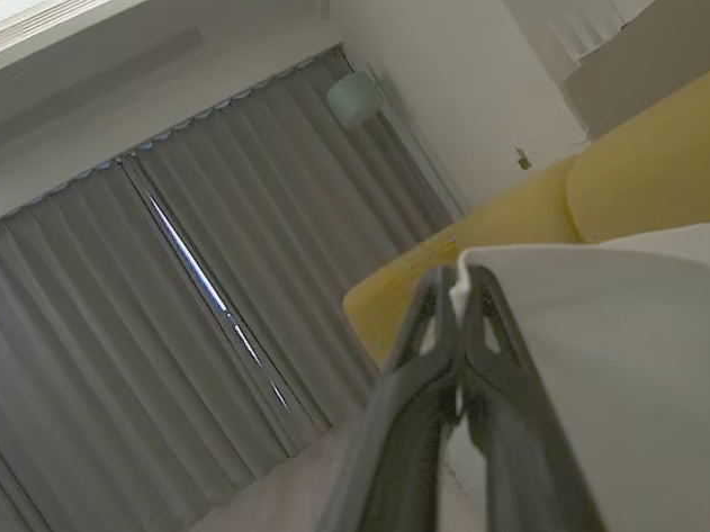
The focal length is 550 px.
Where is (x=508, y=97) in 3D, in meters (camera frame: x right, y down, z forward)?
(0.566, -0.632, 1.958)

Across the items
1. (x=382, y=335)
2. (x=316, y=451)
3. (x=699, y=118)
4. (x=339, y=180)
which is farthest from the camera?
(x=339, y=180)

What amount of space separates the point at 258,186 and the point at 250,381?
3.864ft

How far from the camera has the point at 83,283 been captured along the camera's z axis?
343.1cm

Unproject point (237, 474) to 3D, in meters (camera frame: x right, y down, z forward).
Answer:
(-0.659, 1.204, 3.391)

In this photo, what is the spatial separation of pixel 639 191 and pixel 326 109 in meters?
2.742

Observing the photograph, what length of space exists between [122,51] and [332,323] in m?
1.867

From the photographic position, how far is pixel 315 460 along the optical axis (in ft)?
9.704

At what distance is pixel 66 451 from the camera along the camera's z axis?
3369mm

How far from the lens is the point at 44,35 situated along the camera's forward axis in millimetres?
2610

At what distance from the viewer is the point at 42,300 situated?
3412mm

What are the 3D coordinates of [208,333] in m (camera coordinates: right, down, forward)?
(-0.838, 0.392, 3.442)

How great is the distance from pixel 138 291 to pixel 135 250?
0.244 metres

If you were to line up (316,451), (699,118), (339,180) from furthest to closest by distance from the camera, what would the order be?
1. (339,180)
2. (316,451)
3. (699,118)

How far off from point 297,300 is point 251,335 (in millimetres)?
333

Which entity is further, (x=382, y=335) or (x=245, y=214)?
(x=245, y=214)

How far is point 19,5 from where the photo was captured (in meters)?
2.601

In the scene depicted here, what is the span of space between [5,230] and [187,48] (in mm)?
1453

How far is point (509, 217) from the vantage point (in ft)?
5.932

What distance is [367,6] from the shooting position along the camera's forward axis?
2.762 meters

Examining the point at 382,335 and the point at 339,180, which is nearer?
the point at 382,335

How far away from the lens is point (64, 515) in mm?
3337

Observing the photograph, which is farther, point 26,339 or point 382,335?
point 26,339
